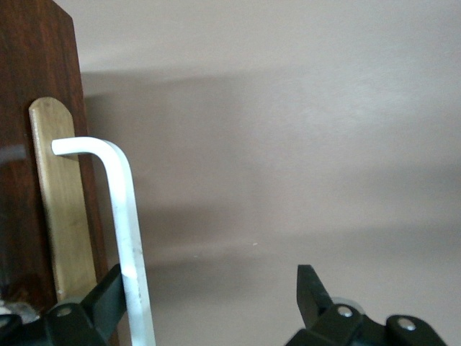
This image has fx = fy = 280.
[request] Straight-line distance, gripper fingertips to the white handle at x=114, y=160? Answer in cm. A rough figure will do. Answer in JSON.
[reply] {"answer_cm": 9}
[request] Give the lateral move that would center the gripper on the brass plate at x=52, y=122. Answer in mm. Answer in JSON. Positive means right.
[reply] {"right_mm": -84}
